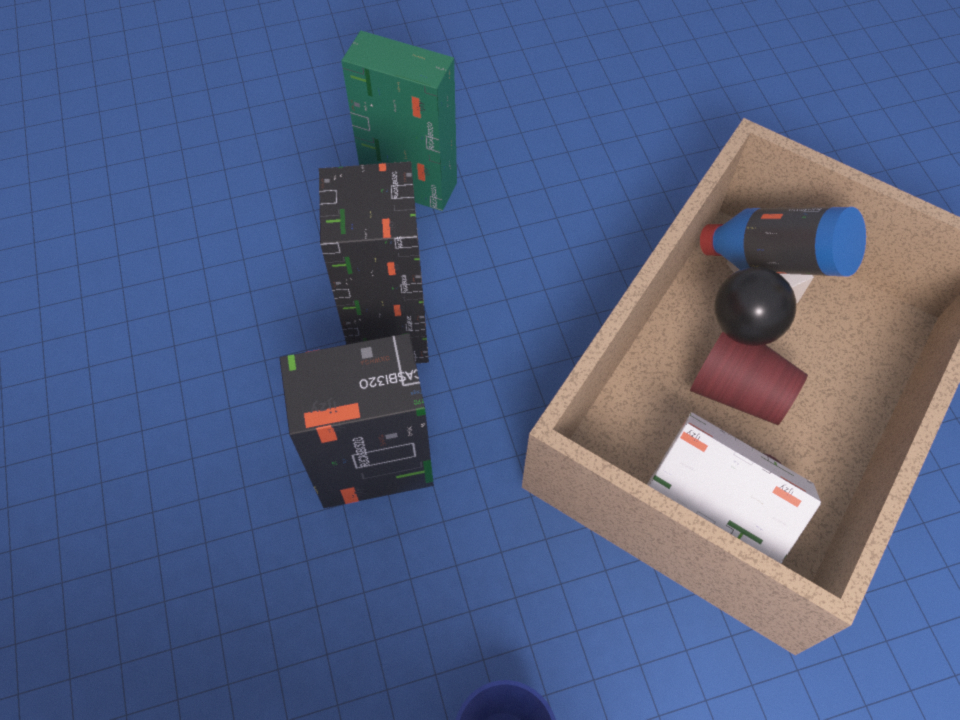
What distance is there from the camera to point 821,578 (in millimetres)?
717

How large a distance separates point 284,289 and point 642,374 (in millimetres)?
357

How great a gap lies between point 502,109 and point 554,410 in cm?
43.9

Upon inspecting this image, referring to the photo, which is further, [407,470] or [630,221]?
[630,221]

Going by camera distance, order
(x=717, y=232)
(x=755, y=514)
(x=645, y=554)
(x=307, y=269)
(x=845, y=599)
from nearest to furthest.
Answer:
(x=845, y=599)
(x=755, y=514)
(x=645, y=554)
(x=717, y=232)
(x=307, y=269)

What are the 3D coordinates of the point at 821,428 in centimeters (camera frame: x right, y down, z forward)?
(31.0, 6.2, 80.9)

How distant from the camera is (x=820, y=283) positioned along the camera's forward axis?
2.893ft

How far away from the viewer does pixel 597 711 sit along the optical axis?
2.291 feet

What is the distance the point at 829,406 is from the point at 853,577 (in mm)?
228

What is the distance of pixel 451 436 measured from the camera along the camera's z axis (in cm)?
80.6

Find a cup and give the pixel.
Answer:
(750,379)

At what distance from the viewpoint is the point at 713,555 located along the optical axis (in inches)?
25.83

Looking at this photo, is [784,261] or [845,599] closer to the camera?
[845,599]

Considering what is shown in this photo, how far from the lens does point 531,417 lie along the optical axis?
81.5 centimetres

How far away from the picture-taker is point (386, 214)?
67.0 cm

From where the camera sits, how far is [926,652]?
2.365 feet

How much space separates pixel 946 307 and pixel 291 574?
25.67 inches

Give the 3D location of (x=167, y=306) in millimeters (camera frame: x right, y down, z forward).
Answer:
(-304, -52, 867)
